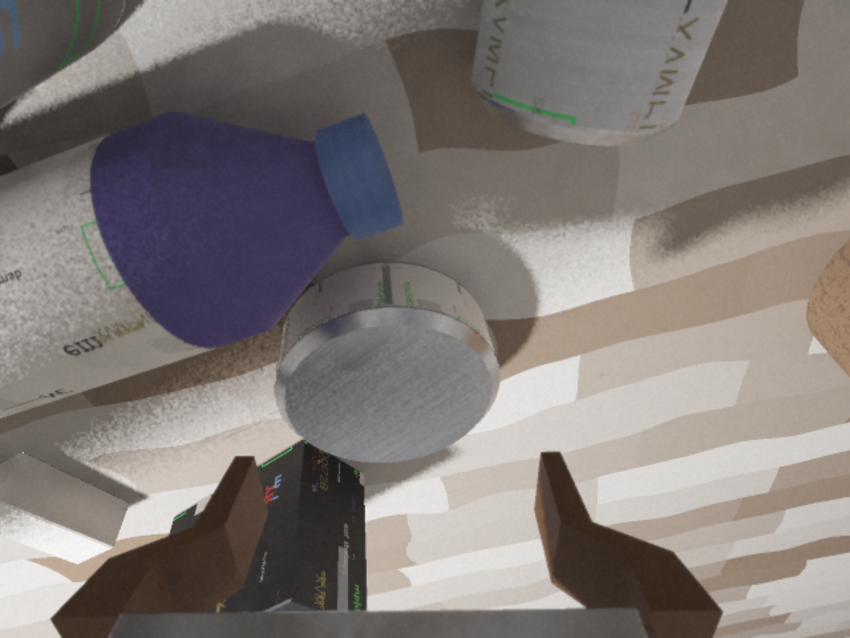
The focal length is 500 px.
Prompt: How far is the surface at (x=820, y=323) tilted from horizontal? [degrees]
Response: 85°.

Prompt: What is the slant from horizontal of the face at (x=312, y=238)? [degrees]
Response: 34°.

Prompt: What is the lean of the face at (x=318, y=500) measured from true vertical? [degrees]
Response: 0°.

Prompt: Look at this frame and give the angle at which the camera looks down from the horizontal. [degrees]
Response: 49°.

